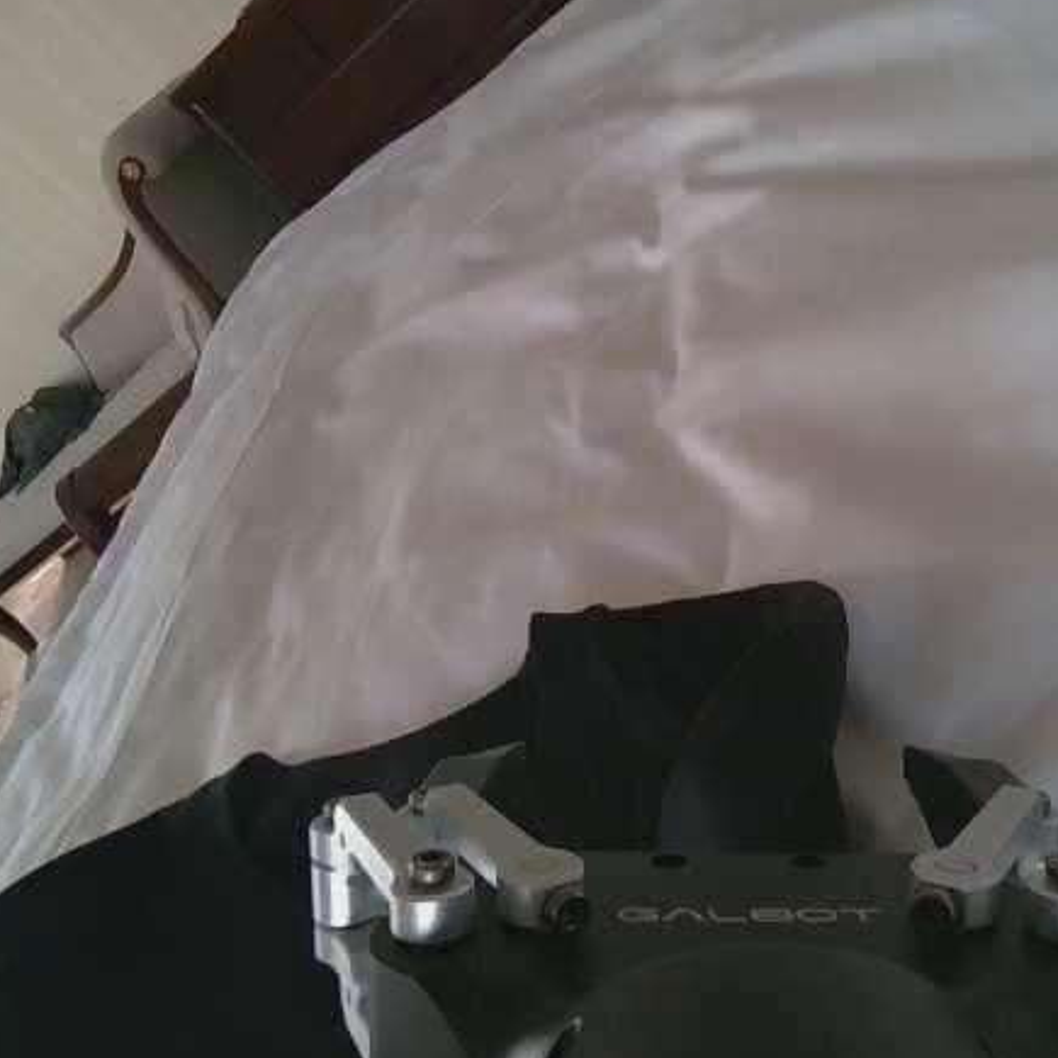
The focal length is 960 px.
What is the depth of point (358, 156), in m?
2.60
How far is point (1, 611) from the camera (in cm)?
342.5
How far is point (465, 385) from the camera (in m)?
0.55
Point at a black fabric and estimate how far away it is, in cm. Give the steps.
Pixel: (57, 412)
Edge pixels: (2, 464), (87, 383)
Size in the image = √((87 − 2)² + (464 − 383)²) = 117 px
True size ≈ 40.3 cm
Depth = focal length × true size / size in the image = 960 × 40.3 / 117 = 330.7 cm
